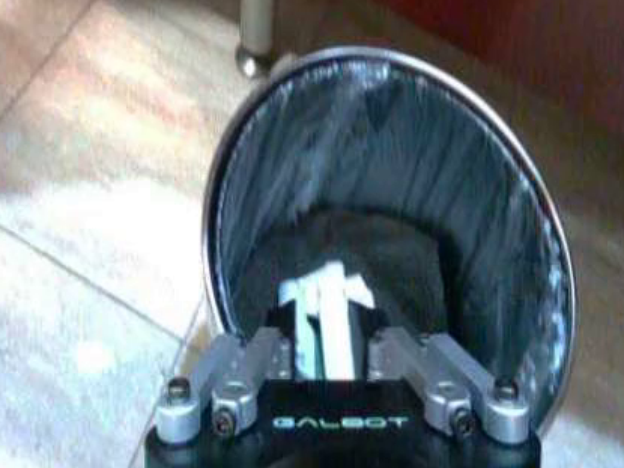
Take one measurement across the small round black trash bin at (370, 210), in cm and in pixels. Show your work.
Actual span ~ 22.4 cm
Endpoints: (214, 160), (573, 276)
Apparent span = sqrt((573 - 214)**2 + (276 - 160)**2) = 377 px
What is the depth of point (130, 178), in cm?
58.1
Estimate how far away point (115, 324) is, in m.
0.507
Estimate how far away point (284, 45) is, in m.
0.701
